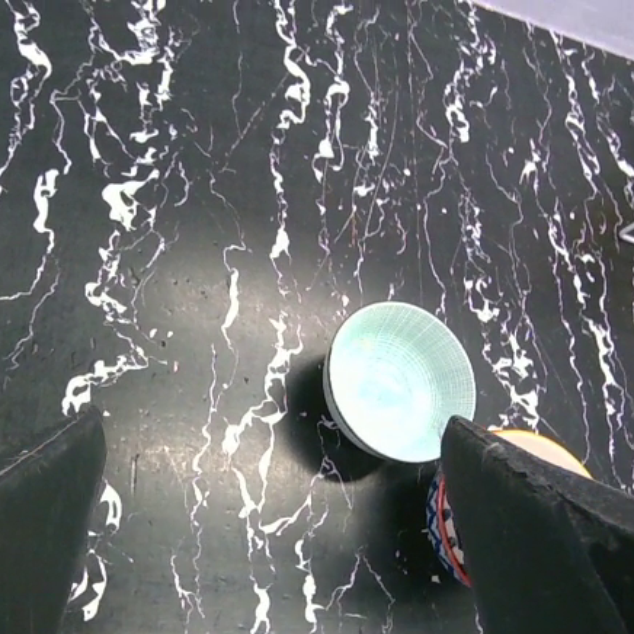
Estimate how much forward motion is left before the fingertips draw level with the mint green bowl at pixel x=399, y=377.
Around 172 mm.
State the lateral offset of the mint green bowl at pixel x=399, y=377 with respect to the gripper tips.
Right by 89 mm.
